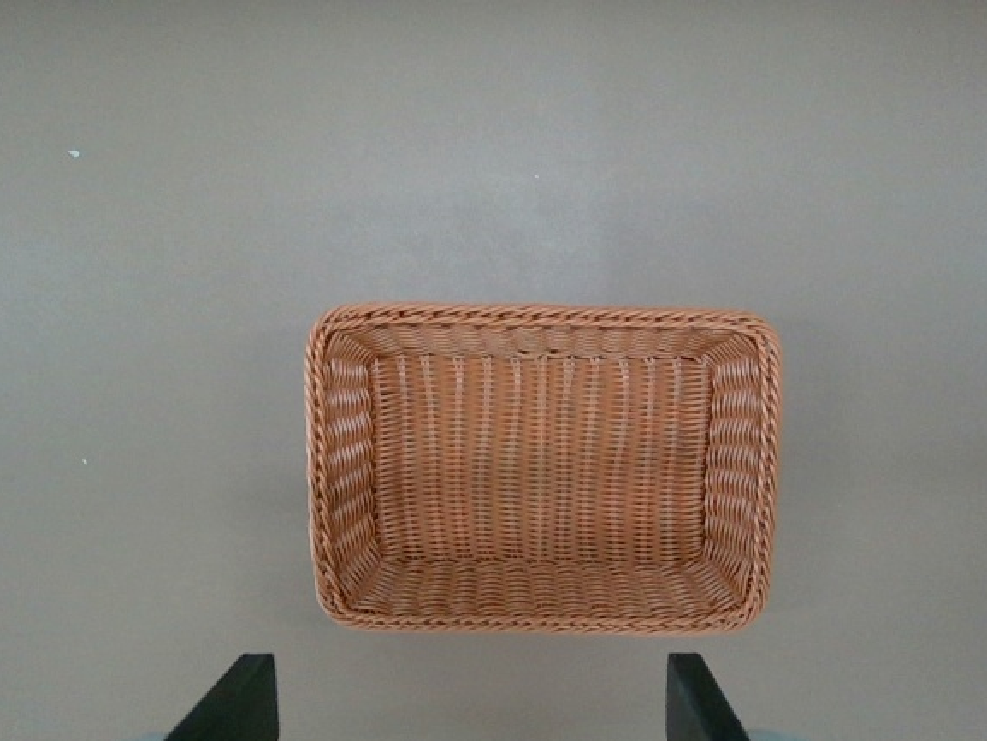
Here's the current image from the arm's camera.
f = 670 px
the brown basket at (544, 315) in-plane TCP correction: 3.1 cm to the right and 10.7 cm up
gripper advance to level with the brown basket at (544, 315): 31.7 cm
